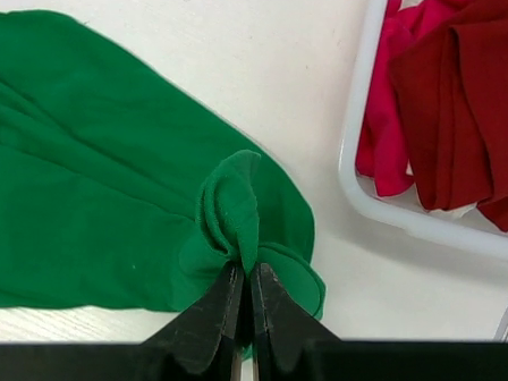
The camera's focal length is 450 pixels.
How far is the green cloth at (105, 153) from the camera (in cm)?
39.1
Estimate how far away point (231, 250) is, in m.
0.140
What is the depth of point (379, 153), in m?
0.371
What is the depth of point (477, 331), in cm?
43.3
